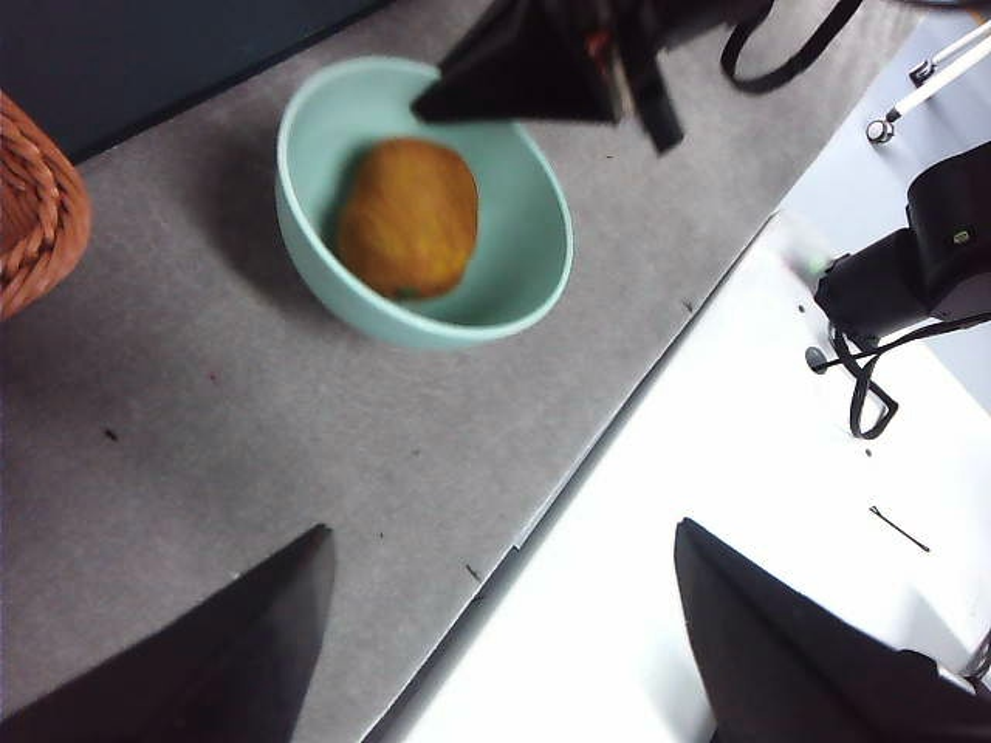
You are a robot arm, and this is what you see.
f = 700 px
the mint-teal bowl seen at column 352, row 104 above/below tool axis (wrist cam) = 7.3 cm up.
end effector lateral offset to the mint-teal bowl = 6.5 cm left.
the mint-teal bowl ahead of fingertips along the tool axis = 20.4 cm.
